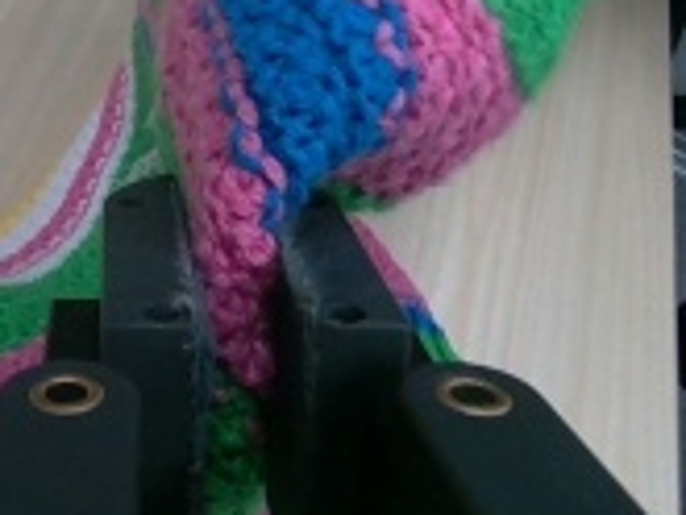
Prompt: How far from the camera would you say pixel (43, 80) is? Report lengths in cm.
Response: 21.4 centimeters

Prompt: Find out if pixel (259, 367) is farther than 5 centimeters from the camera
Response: Yes

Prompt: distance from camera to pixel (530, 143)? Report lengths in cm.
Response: 29.6 centimeters

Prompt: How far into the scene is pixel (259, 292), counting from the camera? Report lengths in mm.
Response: 92 millimeters

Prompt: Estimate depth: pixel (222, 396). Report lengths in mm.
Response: 94 millimeters

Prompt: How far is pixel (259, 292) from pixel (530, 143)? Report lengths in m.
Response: 0.217 meters

